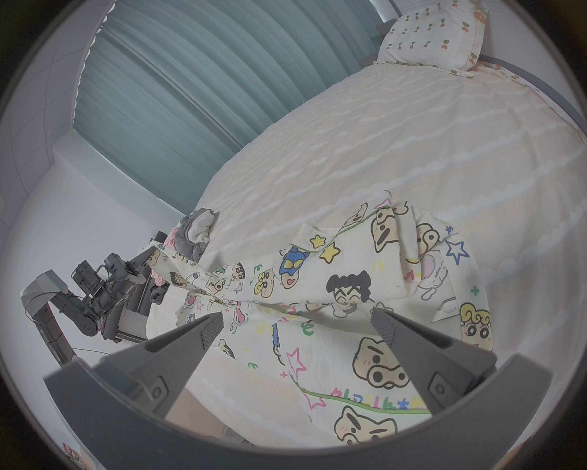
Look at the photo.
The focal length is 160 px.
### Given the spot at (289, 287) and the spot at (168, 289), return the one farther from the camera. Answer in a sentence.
The farther one is the spot at (168, 289).

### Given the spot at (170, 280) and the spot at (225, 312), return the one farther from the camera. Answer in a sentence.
The farther one is the spot at (170, 280).

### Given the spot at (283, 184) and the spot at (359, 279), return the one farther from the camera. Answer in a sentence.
The farther one is the spot at (283, 184).

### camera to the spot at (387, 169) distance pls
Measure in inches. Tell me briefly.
About 8 in.

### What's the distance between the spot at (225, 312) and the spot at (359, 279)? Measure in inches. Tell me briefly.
Looks like 9 in.

